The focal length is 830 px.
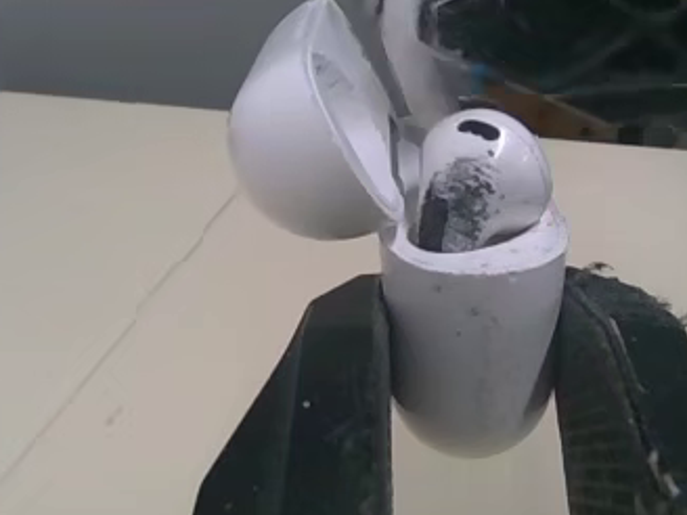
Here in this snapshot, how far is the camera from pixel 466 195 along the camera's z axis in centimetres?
8.1

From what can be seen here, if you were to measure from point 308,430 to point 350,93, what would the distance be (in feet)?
0.11

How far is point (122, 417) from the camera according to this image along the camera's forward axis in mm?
323

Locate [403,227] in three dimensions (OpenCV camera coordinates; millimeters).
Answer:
(6, -3, 83)

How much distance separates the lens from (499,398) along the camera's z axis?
0.09 metres

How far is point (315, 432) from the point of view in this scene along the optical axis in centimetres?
6.8

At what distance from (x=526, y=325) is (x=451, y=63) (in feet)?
0.10

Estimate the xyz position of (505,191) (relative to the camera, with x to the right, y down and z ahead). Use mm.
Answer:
(16, -7, 80)

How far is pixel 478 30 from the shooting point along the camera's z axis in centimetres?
9.0

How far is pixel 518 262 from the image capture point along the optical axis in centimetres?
7.8

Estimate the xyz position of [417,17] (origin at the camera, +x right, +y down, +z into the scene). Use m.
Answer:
(0.008, -0.027, 0.090)

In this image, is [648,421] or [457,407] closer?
[648,421]

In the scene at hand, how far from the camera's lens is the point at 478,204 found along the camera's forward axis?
81 millimetres

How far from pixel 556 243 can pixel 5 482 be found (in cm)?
26.7

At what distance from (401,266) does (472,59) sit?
0.03 metres

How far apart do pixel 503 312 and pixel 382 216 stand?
1.5cm

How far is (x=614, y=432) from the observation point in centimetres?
6.8

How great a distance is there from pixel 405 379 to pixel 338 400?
1.9 cm

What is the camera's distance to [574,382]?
0.08 m
